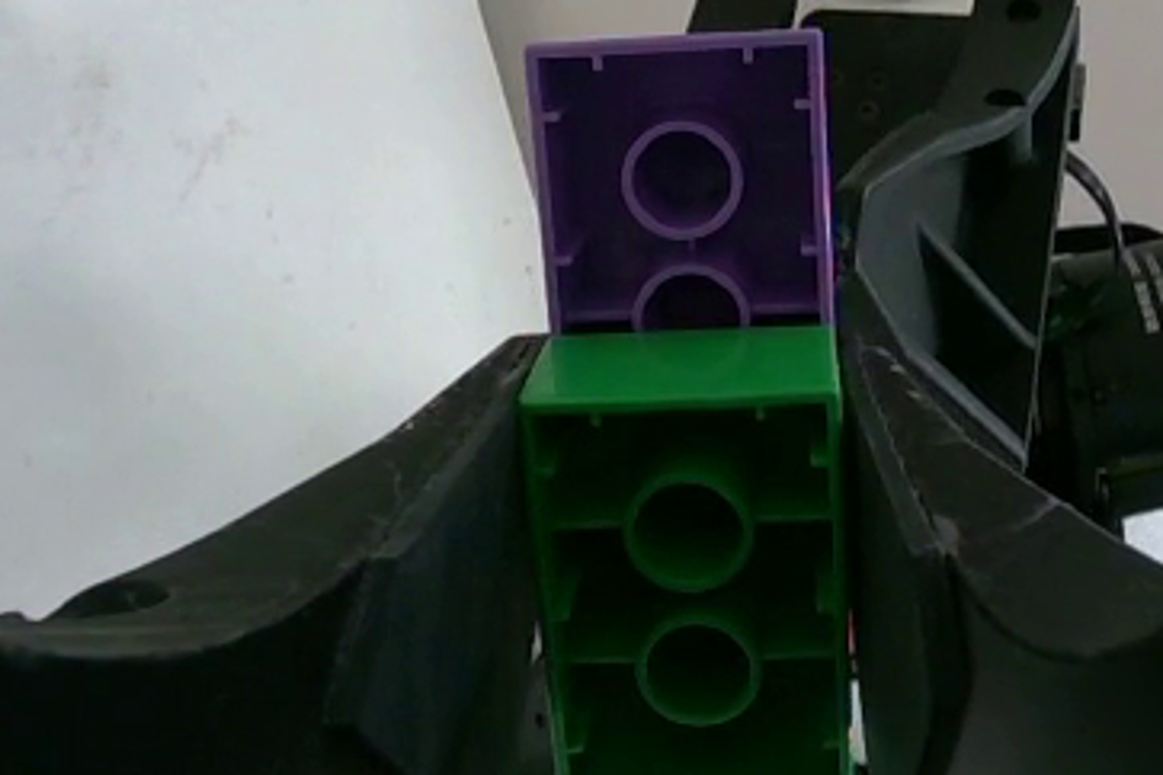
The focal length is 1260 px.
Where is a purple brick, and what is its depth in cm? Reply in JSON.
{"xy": [680, 145], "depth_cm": 14.0}
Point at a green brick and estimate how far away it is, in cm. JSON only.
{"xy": [680, 449], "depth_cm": 12.5}
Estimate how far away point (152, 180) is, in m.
0.396
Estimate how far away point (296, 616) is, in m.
0.069
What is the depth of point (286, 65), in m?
0.497
